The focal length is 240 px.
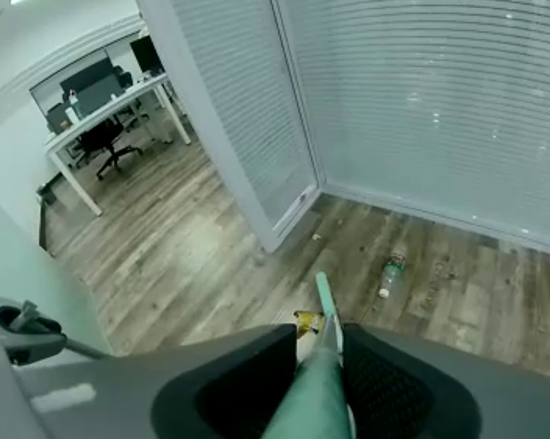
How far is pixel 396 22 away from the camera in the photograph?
1.692ft

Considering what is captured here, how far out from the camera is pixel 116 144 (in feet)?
12.98

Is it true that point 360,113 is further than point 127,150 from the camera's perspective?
No

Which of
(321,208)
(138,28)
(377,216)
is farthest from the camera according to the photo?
(138,28)

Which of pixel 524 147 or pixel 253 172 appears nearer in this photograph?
pixel 524 147

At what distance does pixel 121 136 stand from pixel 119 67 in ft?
4.27

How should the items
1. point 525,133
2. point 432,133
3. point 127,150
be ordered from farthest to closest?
point 127,150 → point 432,133 → point 525,133

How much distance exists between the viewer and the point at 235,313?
94.1 cm

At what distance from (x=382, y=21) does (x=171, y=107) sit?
88.39 inches

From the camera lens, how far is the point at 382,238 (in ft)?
3.11

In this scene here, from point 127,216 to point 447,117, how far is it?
2.19 meters

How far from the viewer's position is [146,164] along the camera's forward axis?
2.58 meters

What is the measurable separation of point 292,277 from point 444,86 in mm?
893

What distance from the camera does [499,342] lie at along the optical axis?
50.2cm

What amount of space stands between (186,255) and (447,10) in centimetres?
149.1

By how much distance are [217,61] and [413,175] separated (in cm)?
84.0

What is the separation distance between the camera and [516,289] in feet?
1.88

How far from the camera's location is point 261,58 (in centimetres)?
76.1

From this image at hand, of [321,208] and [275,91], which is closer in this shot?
[275,91]

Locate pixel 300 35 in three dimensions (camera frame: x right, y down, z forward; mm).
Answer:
(72, -684, 742)

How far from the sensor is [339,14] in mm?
602

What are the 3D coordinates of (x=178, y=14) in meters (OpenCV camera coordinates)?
(-0.282, -0.542, 0.511)

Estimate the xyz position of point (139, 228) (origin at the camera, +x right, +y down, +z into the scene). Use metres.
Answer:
(-0.974, 0.070, 1.644)
